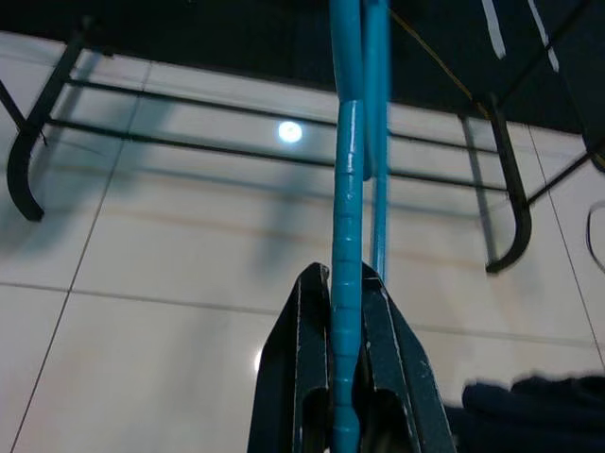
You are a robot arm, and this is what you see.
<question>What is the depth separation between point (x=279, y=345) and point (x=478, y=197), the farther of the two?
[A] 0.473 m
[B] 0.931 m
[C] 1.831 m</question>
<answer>B</answer>
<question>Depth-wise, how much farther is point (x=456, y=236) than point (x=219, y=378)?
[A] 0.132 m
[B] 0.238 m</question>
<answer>B</answer>
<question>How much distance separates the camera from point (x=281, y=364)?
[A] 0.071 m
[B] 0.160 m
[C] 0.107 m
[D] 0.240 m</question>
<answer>A</answer>
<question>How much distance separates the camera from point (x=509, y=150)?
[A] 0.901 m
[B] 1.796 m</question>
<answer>A</answer>
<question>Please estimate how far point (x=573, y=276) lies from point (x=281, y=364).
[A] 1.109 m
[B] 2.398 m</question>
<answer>A</answer>
